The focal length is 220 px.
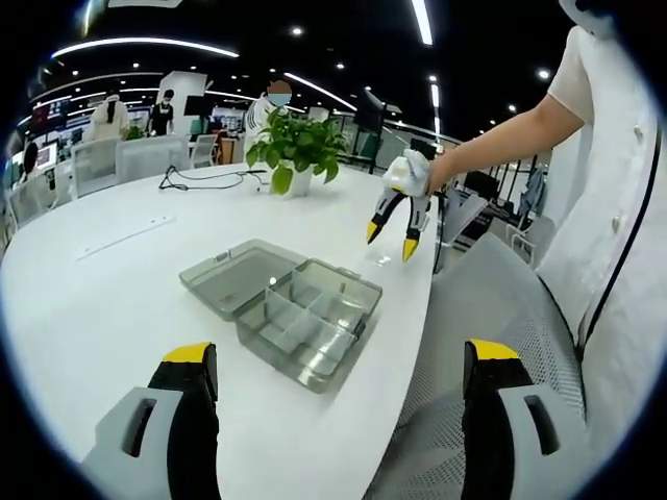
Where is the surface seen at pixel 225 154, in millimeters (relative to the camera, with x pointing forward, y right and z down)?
(4042, -2456, -2059)

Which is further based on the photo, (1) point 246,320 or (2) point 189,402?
(1) point 246,320

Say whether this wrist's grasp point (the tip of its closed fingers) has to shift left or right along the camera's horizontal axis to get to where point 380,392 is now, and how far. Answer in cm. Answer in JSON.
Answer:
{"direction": "right", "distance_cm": 4.3}

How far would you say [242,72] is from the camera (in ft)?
11.73

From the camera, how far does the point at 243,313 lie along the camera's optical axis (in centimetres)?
21.6

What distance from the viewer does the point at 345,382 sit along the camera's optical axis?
20.3 cm

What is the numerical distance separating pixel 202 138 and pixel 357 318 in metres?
2.88

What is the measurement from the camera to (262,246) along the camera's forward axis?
362 millimetres

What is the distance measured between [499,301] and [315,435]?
26.8cm

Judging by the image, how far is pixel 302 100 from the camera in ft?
16.08

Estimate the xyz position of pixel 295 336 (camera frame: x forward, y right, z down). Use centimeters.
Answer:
(24.4, -5.1, 10.5)

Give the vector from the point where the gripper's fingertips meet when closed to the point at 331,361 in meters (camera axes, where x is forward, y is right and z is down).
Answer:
(0.108, -0.010, 0.069)

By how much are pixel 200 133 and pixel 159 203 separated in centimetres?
336.4

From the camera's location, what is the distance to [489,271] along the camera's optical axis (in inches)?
11.22

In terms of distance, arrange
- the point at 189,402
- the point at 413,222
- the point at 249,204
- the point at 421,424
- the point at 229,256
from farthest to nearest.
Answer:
the point at 249,204, the point at 413,222, the point at 229,256, the point at 421,424, the point at 189,402

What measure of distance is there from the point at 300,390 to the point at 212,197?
633mm

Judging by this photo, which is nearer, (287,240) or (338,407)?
(338,407)

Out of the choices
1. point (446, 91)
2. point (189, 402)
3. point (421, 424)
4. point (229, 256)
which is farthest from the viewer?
point (446, 91)

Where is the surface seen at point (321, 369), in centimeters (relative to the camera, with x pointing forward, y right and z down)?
(21.2, -1.8, 13.1)

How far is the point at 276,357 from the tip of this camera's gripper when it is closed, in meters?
0.10

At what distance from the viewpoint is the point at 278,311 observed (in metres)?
0.25

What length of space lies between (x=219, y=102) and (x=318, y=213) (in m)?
5.62

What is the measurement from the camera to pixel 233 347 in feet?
0.68

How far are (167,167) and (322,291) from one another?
112.3 cm

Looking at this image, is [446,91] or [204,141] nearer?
[204,141]

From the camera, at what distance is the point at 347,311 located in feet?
0.99

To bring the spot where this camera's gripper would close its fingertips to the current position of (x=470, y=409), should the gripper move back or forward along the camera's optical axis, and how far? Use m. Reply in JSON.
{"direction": "back", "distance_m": 0.055}
